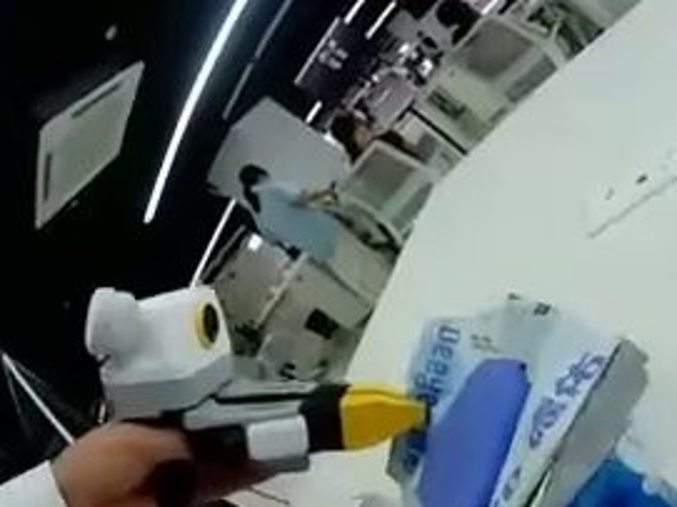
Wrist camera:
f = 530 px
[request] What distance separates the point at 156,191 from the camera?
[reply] 5.24 m.
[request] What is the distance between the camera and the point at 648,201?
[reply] 0.33 m.
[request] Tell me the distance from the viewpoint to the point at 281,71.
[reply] 5.61 m.
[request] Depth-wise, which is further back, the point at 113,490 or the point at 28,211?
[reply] The point at 28,211.
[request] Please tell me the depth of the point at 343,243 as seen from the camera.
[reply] 3.75 m.
